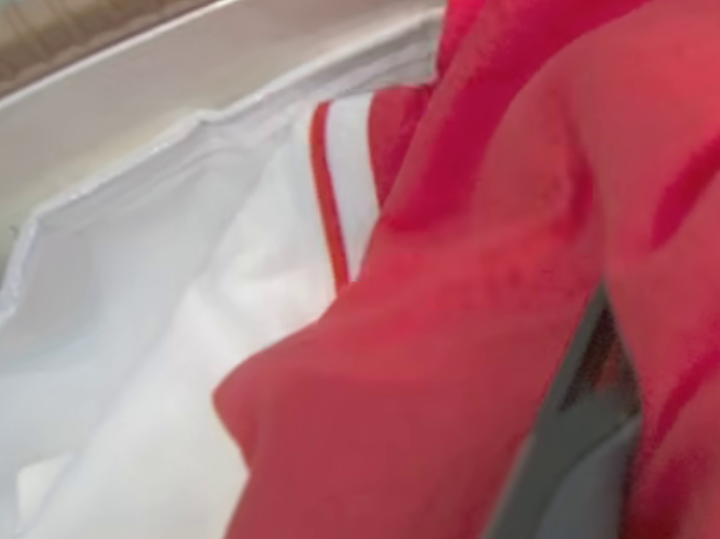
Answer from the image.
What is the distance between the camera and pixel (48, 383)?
That's 21.5 cm.

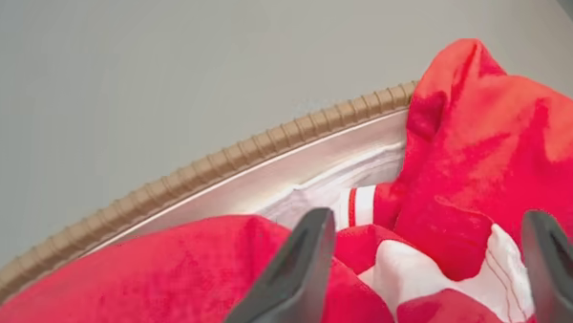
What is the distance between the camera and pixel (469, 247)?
That's 19.9 cm.

